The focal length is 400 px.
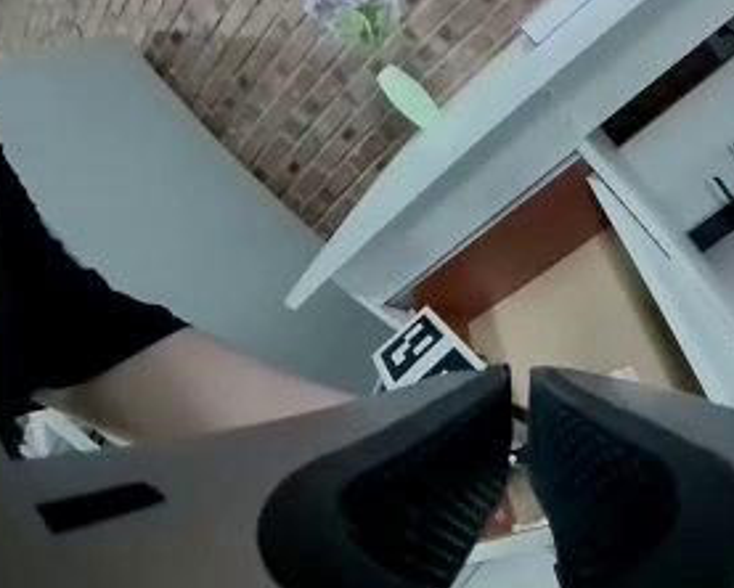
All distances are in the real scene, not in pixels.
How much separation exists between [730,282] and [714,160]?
301 millimetres

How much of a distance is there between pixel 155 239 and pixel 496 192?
2.392ft

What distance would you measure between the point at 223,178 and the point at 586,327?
0.92 m

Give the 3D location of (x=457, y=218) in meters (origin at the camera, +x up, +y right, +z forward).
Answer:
(0.073, 0.087, 0.390)

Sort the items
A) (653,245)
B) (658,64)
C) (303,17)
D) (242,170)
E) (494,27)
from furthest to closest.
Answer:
1. (242,170)
2. (303,17)
3. (494,27)
4. (653,245)
5. (658,64)

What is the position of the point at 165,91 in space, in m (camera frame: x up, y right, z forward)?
(0.488, -0.570, 1.001)

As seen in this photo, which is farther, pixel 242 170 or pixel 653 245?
pixel 242 170

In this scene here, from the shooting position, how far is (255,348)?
2.926ft

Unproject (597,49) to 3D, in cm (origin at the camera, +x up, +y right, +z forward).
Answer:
(18.4, 16.9, 23.0)

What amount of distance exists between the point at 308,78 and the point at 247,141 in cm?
27.7

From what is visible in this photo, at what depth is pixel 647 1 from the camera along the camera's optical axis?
188 mm

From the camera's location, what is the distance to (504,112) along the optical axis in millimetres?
262

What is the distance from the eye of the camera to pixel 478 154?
32.3 cm

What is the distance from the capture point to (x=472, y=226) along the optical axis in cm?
40.1

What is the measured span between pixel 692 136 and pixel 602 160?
1.846ft

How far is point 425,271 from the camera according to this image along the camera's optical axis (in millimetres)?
464

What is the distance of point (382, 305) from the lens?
52.1 centimetres

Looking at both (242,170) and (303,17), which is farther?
(242,170)

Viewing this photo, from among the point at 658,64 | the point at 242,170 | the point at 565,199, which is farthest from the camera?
the point at 242,170

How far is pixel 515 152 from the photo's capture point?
319 mm

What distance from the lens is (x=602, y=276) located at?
1.381 ft

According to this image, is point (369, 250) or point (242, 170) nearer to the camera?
point (369, 250)

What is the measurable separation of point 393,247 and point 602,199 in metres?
0.22
